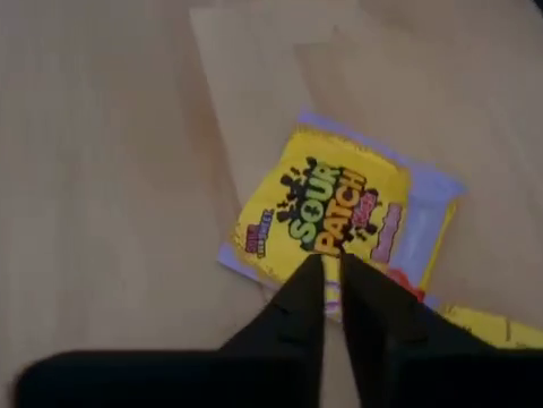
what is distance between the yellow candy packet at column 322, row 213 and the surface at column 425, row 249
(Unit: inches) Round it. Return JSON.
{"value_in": 2}
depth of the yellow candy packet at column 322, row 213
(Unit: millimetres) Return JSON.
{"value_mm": 145}
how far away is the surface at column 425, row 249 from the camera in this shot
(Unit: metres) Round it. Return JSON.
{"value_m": 0.14}
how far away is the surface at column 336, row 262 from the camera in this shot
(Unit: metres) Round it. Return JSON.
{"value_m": 0.14}
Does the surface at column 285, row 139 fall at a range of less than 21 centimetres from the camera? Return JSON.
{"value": true}
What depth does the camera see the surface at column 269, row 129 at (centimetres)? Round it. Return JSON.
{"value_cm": 17}
